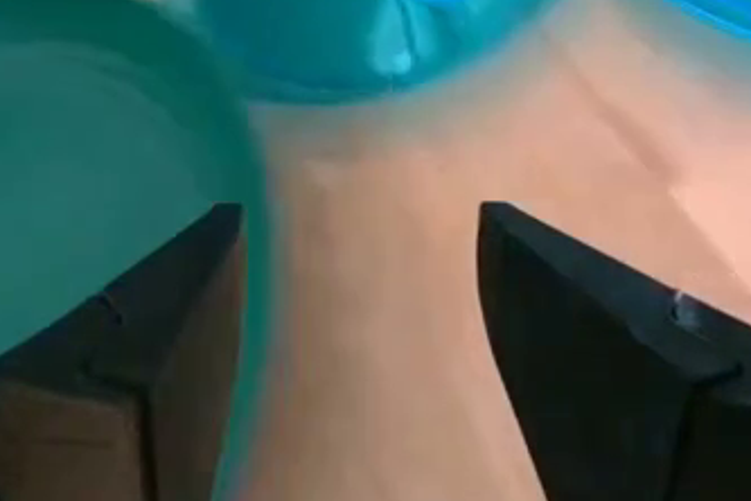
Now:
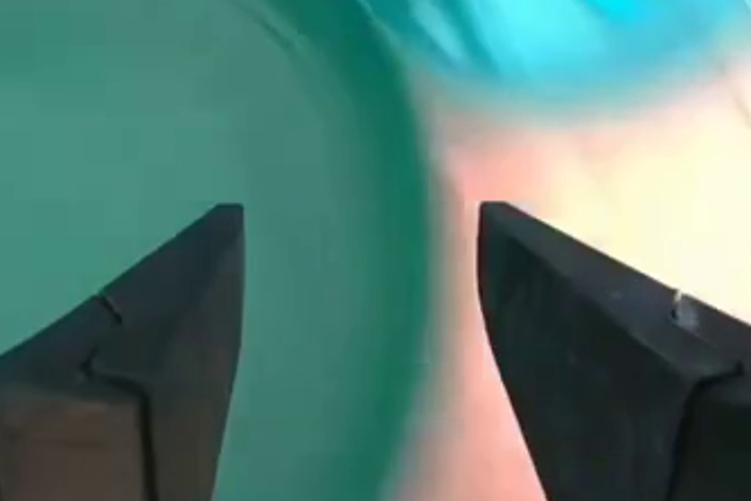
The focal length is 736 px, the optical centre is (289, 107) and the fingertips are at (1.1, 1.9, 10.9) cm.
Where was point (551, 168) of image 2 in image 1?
[410, 161]
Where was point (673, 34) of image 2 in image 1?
[506, 20]
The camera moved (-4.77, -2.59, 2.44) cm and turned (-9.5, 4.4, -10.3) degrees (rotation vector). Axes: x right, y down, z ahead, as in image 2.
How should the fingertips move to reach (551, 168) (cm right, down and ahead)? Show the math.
Same point in image 1: (410, 161)
Lens distortion: small
Without the rotation = (410, 161) rotated by (9.5, -4.4, 10.3) degrees = (352, 55)
Shift in x = 352 − 551 = -199 px
Pixels from centre = 352 − 289 = 63 px
Depth = (focal length × move right − pixels from centre × move ahead) ÷ shift = (736 × (-4.77) − 63 × 2.44) ÷ (-199) = (-3510.72 − 153.72) ÷ (-199) = -3664.44 ÷ (-199) = 18.4 cm
Right of the camera = (x − centre x) × depth ÷ focal length = (551 − 289) × 18.4 ÷ 736 = 6.5 cm
Down from the camera = (y − centre y) × depth ÷ focal length = (168 − 107) × 18.4 ÷ 736 = 1.5 cm
From the fingertips = (right, down, depth) − fingertips = (6.5, 1.5, 18.4) − (1.1, 1.9, 10.9) = (5.4, -0.4, 7.5) cm
Is that point where the fingertips would close? no
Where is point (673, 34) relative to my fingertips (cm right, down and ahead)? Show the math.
Same point in image 1: (506, 20)
Lens distortion: small
Without the rotation = (506, 20) rotated by (9.5, -4.4, 10.3) degrees = (474, -67)
Shift in x = 474 − 673 = -199 px
Pixels from centre = 474 − 289 = 185 px
Depth = (focal length × move right − pixels from centre × move ahead) ÷ shift = (736 × (-4.77) − 185 × 2.44) ÷ (-199) = (-3510.72 − 451.4) ÷ (-199) = -3962.12 ÷ (-199) = 19.9 cm
Right of the camera = (x − centre x) × depth ÷ focal length = (673 − 289) × 19.9 ÷ 736 = 10.4 cm
Down from the camera = (y − centre y) × depth ÷ focal length = (34 − 107) × 19.9 ÷ 736 = -2.0 cm
From the fingertips = (right, down, depth) − fingertips = (10.4, -2.0, 19.9) − (1.1, 1.9, 10.9) = (9.3, -3.9, 9.0) cm
Is that point where the fingertips would close? no
